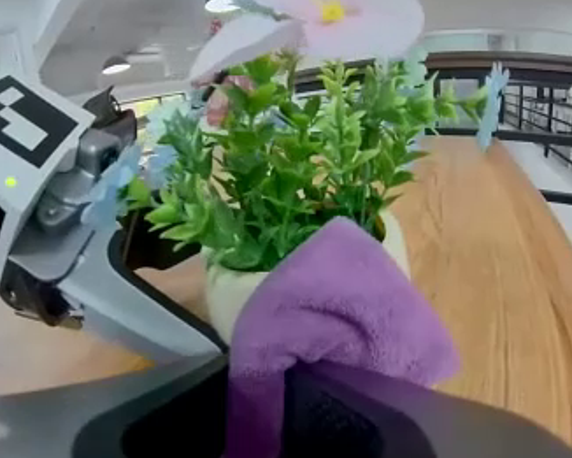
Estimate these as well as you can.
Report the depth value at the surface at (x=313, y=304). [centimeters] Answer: about 10.0 cm
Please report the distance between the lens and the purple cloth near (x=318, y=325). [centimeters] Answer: about 9.8 cm
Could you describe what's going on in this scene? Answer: A gripper is working close to an artificial-looking plant with green leaves and pale pink and blue flowers, set on a wooden surface. A purple cloth is in its jaws, and another piece of grey and black robotic equipment with a black-and-white marker reaches in from the left. Behind it all is a bright room with hanging lights and dark railings.
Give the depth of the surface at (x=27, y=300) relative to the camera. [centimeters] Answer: about 9.9 cm
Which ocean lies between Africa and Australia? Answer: The Indian Ocean lies between Africa and Australia.
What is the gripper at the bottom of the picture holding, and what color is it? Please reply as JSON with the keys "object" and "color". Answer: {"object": "cloth", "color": "purple"}
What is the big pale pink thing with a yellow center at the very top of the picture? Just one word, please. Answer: Flower
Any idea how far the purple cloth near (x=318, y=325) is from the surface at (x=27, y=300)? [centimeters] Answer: about 14.6 cm
